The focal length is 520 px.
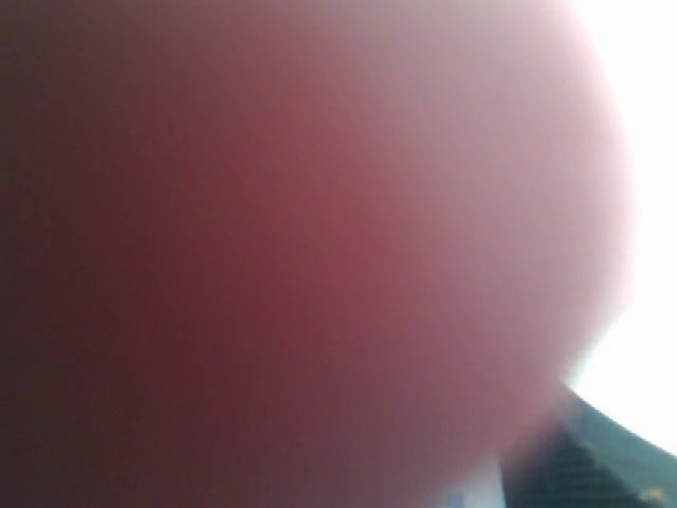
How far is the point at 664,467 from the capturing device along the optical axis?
7.1cm

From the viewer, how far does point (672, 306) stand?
156 mm

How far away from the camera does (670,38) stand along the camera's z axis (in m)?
0.151

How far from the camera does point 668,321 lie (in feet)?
0.513

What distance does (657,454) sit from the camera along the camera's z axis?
0.240 ft

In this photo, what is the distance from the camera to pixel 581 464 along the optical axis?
7.4 centimetres

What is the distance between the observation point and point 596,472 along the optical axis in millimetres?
71

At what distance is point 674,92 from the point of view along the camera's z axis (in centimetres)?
15.4
